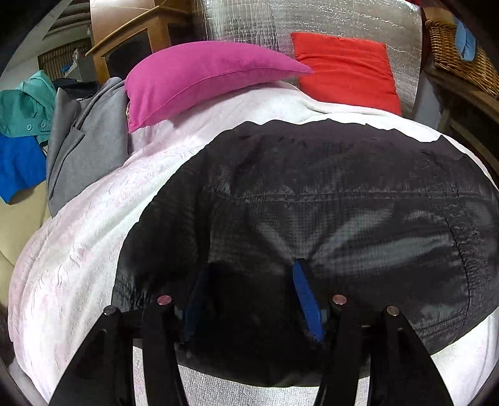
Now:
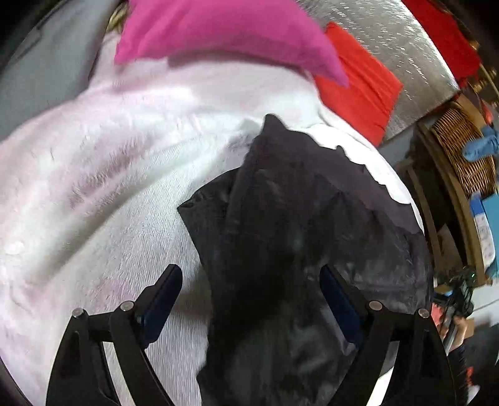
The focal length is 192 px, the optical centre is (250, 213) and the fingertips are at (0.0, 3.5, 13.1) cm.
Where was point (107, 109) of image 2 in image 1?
[142, 164]
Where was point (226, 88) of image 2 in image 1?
[218, 124]
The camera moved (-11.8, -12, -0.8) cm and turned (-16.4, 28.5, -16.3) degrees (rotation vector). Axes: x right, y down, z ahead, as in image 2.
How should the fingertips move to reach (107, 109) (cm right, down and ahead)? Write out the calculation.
Same point in image 1: (142, 164)
Lens distortion: noticeable, but triangulation still works here
With the camera's turn undone = (142, 164) rotated by (16.4, -28.5, 16.3) degrees = (-58, -45)
Disparity in x = -58 − 107 = -165 px
Pixels from centre = -58 − 250 = -308 px
Depth = (focal length × move right − pixels from centre × move ahead) ÷ disparity = (192 × (-11.8) − (-308) × (-0.8)) ÷ (-165) = (-2265.6 − 246.4) ÷ (-165) = -2512 ÷ (-165) = 15.2 cm
Right of the camera ≈ -16.7 cm
Down from the camera ≈ -12.0 cm
From the fingertips = (right, down, depth) − fingertips = (-16.7, -12.0, 15.2) − (0.0, 3.5, 13.1) = (-16.7, -15.5, 2.1) cm
Would the fingertips close on that exact spot? no
